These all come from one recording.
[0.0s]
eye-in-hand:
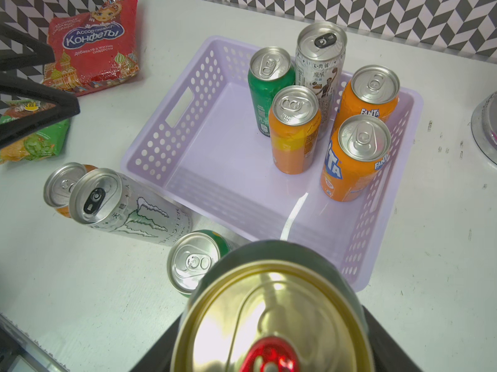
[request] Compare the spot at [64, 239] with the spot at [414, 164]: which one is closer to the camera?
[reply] The spot at [414, 164].
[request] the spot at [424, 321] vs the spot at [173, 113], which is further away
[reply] The spot at [173, 113].
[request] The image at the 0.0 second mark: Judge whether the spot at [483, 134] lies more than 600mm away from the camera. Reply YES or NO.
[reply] NO.
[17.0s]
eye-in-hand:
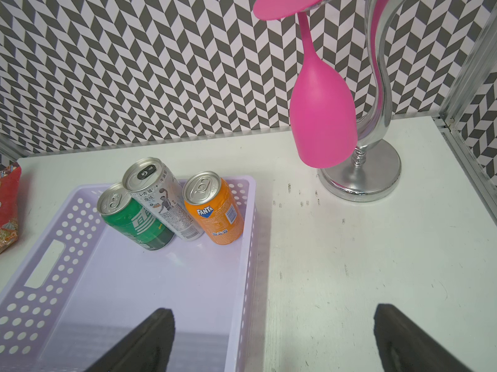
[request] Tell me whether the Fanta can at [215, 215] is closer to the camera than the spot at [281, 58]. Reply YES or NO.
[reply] YES.
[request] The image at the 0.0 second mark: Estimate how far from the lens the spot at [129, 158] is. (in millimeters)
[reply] 302mm.
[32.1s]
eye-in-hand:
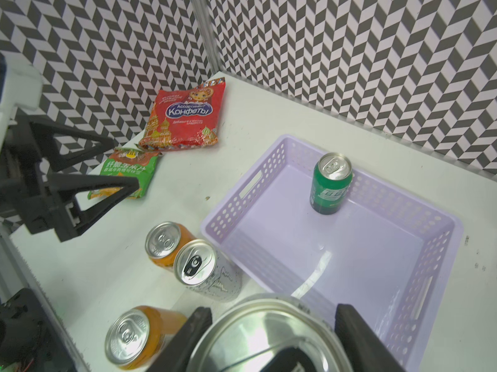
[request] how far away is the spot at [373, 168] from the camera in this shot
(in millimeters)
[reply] 452mm.
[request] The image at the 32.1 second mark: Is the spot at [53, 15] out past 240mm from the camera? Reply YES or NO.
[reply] YES.
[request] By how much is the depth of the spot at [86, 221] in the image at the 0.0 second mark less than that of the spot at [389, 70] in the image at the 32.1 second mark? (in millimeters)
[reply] 228mm.
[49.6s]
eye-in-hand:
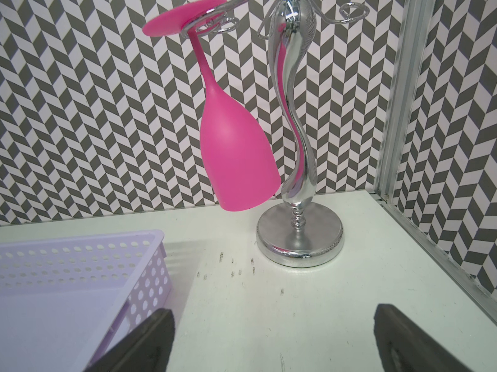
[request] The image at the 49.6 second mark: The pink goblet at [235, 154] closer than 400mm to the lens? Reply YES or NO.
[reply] YES.
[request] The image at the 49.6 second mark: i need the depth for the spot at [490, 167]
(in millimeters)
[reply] 261mm.
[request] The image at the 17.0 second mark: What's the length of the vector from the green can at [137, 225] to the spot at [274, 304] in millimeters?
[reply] 229mm.
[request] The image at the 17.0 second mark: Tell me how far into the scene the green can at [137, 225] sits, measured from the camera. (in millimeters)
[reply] 321mm.
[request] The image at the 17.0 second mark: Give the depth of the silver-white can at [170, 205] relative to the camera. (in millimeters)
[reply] 304mm.
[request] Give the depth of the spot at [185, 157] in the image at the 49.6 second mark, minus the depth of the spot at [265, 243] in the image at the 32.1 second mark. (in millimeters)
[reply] 69mm.
